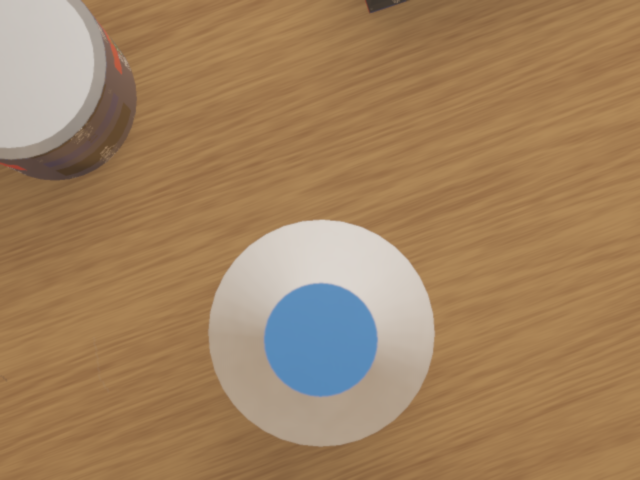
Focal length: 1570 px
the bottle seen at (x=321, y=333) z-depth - 413 mm
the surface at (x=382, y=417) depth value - 518 mm
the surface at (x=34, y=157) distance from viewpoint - 614 mm
